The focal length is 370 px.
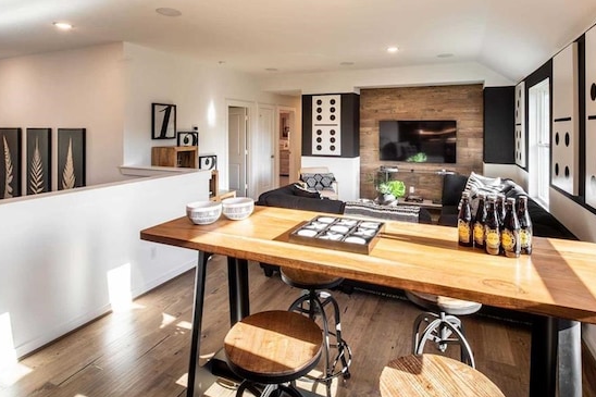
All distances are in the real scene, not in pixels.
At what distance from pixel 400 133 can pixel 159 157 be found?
4596 millimetres

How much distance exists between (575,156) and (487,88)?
392cm

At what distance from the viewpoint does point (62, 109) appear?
5315 millimetres

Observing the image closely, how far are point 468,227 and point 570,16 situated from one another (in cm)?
226

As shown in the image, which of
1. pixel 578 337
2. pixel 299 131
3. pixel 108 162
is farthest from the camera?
pixel 299 131

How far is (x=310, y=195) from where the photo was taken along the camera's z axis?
13.6 feet

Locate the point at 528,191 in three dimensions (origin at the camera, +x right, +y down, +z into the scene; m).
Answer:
(3.04, -0.09, 4.88)

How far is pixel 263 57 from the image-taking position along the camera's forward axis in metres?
5.68

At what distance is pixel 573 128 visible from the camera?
9.10ft

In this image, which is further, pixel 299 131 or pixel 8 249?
pixel 299 131

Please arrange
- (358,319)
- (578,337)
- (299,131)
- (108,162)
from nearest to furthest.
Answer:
(578,337)
(358,319)
(108,162)
(299,131)

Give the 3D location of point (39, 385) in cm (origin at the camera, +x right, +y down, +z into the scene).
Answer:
(-154, 112, 226)

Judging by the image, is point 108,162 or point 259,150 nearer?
point 108,162

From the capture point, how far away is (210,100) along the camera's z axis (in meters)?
6.39

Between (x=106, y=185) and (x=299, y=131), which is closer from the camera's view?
(x=106, y=185)

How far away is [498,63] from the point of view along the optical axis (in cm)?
531

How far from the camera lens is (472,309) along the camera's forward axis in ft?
5.84

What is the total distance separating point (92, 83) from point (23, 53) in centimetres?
145

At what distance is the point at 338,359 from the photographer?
2.35 m

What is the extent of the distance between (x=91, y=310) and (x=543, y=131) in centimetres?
507

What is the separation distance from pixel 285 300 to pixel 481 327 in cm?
162

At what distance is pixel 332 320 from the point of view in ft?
10.2

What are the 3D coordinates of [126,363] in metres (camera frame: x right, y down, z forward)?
(-1.12, 1.08, 2.47)
